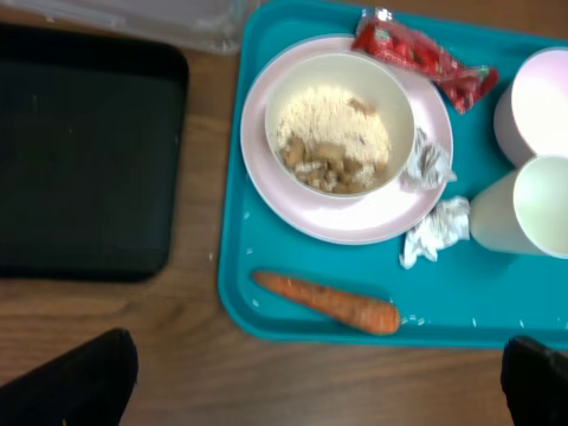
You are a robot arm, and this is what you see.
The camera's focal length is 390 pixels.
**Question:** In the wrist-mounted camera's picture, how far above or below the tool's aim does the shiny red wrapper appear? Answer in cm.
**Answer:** Up 5.8 centimeters.

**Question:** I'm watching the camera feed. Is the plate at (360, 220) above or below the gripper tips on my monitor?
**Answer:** Above.

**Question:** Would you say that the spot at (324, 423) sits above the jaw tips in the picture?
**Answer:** No.

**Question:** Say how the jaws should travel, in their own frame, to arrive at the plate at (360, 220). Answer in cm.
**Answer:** Right 3.4 centimeters; down 7.9 centimeters; forward 22.5 centimeters.

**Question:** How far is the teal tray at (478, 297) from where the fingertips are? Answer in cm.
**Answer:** About 29.1 centimeters.

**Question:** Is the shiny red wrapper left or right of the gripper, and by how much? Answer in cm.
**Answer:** Right 6.1 centimeters.

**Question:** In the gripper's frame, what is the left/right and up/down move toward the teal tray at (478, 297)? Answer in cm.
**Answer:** Right 14.2 centimeters; down 14.8 centimeters.

